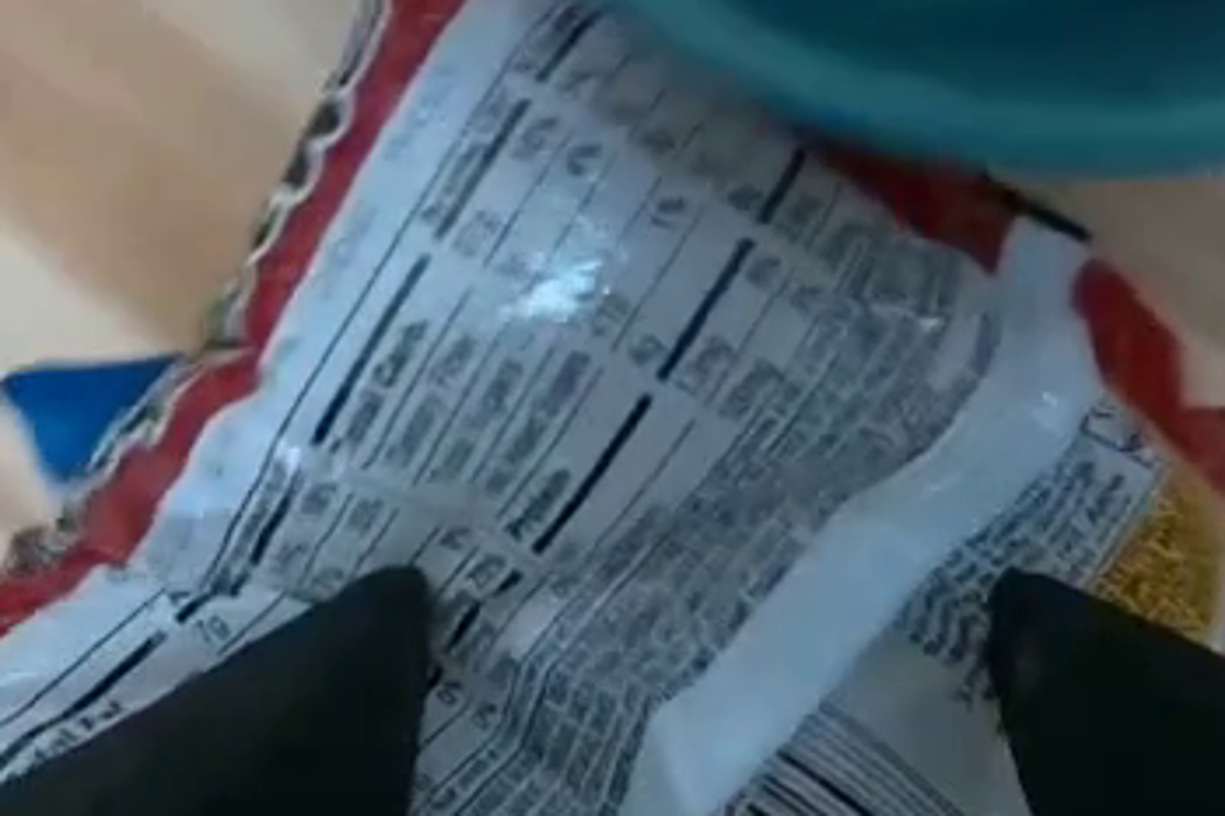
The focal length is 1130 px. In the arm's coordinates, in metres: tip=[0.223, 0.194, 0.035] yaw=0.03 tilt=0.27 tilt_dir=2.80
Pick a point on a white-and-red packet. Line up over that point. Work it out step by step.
White-and-red packet: at (666, 523)
Where the gripper would land: (773, 467)
Error right in the image ~ -0.004 m
Error up in the image ~ 0.009 m, ignoring height (the point only appears below the landing spot because of the viewpoint)
Image right, in the arm's axes = (cos(yaw), sin(yaw)) = (cos(0.03), sin(0.03)) = (1.000, 0.030)
Image up, in the arm's axes = (-sin(yaw), cos(yaw)) = (-0.030, 1.000)
Move = error right * image right + error up * image up = -0.004 * (1.000, 0.030) + 0.009 * (-0.030, 1.000) = (-0.004, 0.009) m
Target = tip + move = (0.223, 0.194) + (-0.004, 0.009) = (0.219, 0.203) m
Length of the move = sqrt((-0.004)**2 + 0.009**2) = 0.010 m
Lined up before the move (within 0.02 m)? 0.010 < 0.02, so yes
